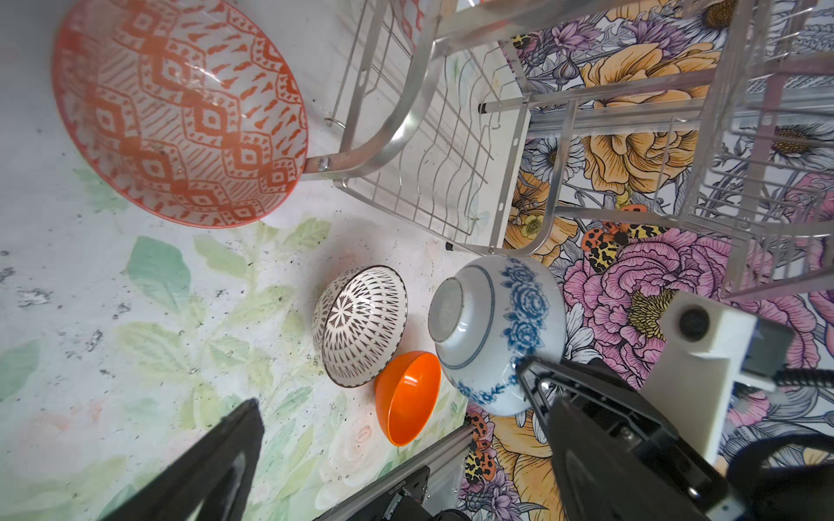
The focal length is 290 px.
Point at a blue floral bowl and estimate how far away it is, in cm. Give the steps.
Position in the image: (496, 333)
Endpoints: (457, 387), (539, 262)
Size in the image = √((539 − 457)² + (387 − 262)²) = 149 px
Physical size ≈ 10.4 cm
Depth = focal length × physical size ÷ size in the image = 290 × 10.4 ÷ 149 = 20.2 cm
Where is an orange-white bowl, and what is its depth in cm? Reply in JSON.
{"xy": [180, 113], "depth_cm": 19.0}
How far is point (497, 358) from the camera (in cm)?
18.8
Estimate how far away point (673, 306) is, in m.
0.191
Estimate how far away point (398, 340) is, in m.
0.328
